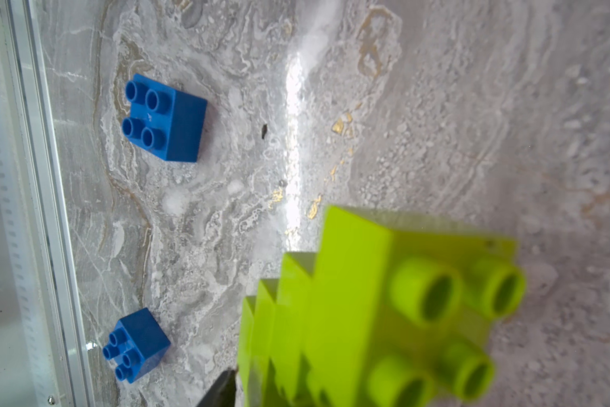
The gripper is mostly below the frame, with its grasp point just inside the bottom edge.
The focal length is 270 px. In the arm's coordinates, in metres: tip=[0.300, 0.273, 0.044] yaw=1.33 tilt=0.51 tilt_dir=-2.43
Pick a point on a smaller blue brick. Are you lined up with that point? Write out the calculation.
Smaller blue brick: pixel (136, 348)
Where the gripper would land: (331, 334)
Gap right in the picture: about -0.126 m
Gap up in the picture: about -0.033 m
Picture right, in the arm's axes = (cos(yaw), sin(yaw)) = (cos(1.33), sin(1.33)) = (0.238, 0.971)
Picture up, in the arm's axes = (-sin(yaw), cos(yaw)) = (-0.971, 0.238)
Move = gap right * picture right + gap up * picture up = -0.126 * (0.238, 0.971) + (-0.033) * (-0.971, 0.238) = (0.002, -0.130) m
Goal = tip + move = (0.300, 0.273) + (0.002, -0.130) = (0.302, 0.143) m
Length of the move = sqrt(0.002^2 + (-0.130)^2) = 0.130 m
Lined up (within 0.02 m)? 0.130 >= 0.02, so no
